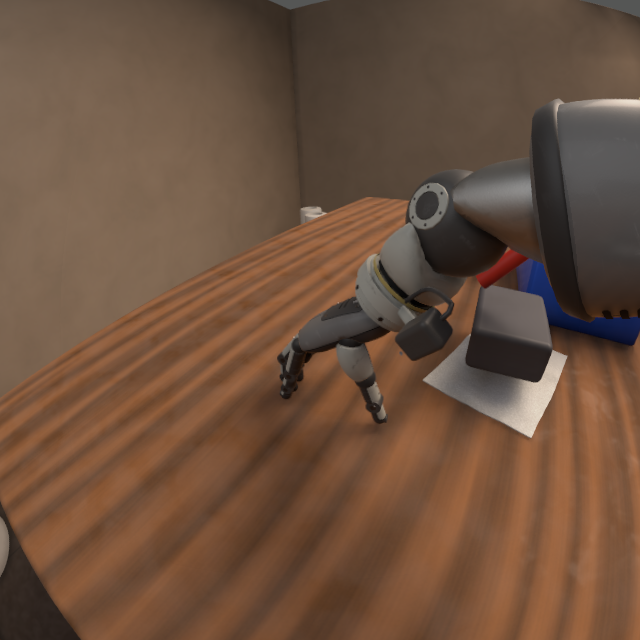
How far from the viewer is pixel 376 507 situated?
227 mm

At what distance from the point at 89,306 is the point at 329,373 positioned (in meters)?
1.71

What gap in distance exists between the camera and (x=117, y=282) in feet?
5.38

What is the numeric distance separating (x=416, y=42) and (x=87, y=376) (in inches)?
114.89

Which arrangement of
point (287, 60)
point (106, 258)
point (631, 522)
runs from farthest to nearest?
point (287, 60)
point (106, 258)
point (631, 522)

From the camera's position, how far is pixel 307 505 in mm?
232

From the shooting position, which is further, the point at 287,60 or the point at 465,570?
the point at 287,60

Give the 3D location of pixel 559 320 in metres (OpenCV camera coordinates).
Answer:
(0.370, 0.001, 0.418)

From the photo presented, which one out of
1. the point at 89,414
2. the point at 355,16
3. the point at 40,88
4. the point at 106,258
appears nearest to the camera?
the point at 89,414

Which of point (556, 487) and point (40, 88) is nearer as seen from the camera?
point (556, 487)

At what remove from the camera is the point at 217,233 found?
2271 mm

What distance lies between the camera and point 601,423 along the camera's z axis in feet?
0.85

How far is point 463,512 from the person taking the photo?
0.21 m

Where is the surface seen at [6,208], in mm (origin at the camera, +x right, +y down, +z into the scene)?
(-1427, -508, 958)

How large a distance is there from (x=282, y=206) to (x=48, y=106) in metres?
2.15

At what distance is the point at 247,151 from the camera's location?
90.62 inches

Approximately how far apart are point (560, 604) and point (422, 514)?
0.14 m

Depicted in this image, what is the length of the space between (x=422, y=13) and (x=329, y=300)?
2762mm

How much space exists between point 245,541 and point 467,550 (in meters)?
0.16

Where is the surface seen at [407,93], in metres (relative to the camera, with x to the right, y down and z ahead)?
(0.698, -1.808, 2.145)

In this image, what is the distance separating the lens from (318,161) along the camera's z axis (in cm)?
281.9

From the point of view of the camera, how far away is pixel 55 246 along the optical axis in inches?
49.15
